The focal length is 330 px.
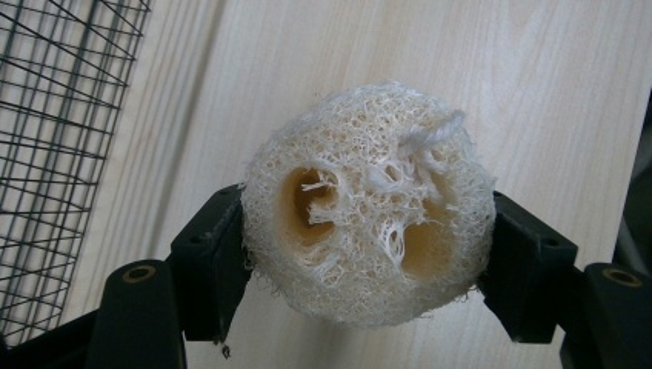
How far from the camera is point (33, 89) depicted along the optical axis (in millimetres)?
172

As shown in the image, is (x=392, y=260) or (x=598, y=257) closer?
(x=392, y=260)

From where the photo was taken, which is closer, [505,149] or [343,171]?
[343,171]

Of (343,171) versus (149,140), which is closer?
(343,171)

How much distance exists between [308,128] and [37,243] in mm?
176

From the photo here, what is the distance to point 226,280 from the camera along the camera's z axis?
0.075m

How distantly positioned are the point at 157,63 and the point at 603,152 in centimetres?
22.8

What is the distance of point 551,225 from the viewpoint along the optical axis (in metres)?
0.162

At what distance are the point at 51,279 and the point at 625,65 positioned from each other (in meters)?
0.307

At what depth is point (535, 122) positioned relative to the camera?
164mm

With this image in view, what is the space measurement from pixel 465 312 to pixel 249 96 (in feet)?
0.497

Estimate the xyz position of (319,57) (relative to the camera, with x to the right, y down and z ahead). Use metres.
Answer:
(-0.004, -0.064, 0.169)

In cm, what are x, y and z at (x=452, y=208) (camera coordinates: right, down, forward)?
(3.0, 0.6, 7.8)

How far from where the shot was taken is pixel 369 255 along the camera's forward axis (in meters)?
0.078

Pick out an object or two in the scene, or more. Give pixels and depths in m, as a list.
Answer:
- pale round loofah sponge [369,208]: 0.078 m

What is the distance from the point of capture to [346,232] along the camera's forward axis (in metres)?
0.079

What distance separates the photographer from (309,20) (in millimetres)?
169

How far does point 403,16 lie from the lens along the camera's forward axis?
168 millimetres
